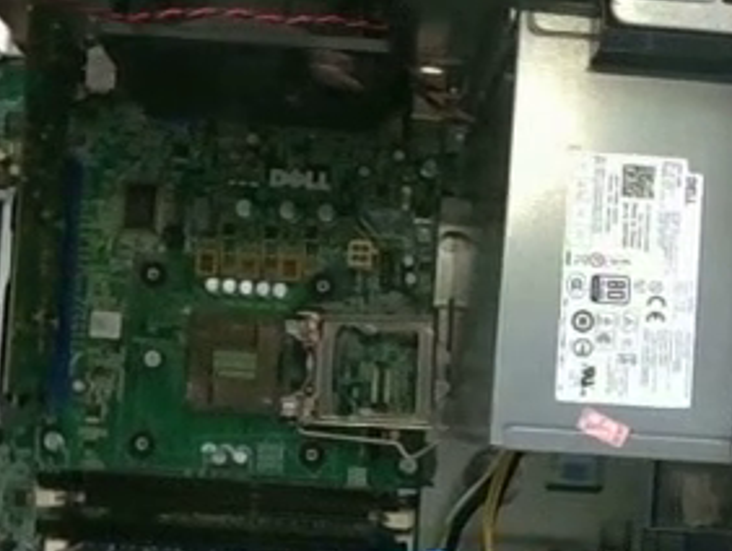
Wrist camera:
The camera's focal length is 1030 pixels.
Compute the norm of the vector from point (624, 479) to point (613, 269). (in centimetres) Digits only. 17.6
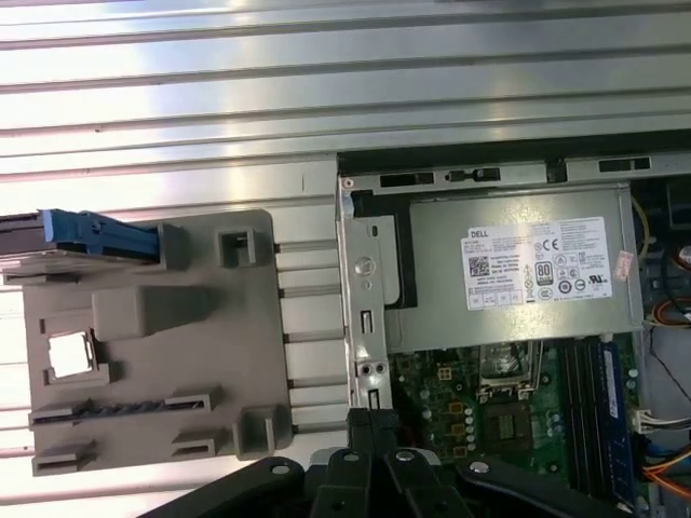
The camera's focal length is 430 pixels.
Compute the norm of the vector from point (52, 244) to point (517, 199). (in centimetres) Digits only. 24.2
